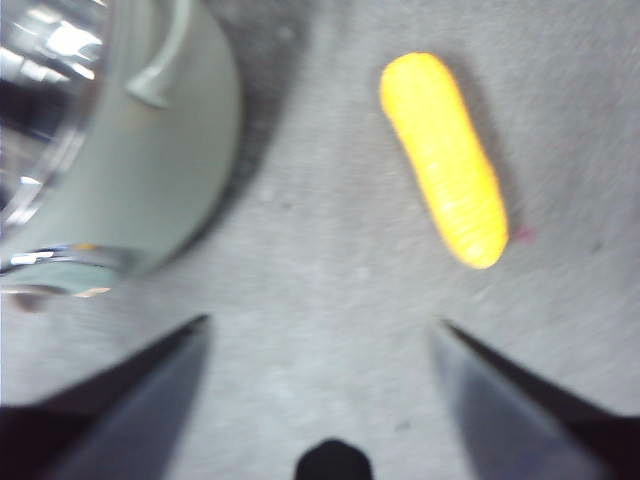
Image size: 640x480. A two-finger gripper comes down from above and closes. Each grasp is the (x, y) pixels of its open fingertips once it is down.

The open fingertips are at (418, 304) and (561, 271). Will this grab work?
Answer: No

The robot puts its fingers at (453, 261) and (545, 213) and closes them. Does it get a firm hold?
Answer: No

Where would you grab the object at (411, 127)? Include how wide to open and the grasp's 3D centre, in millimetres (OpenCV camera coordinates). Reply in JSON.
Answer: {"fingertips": [[406, 186], [497, 141]], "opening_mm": 60, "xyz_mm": [76, -46, 281]}

